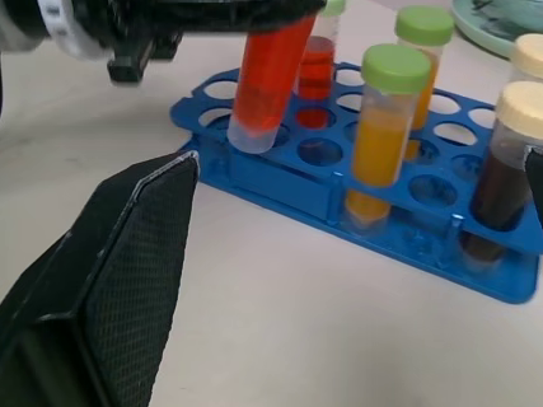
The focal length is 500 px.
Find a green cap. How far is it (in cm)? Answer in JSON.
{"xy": [398, 70], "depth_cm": 23.5}
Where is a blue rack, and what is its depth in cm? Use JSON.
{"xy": [299, 181], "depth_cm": 29.1}
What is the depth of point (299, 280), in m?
0.28
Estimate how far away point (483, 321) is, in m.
0.27
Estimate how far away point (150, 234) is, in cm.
7.5
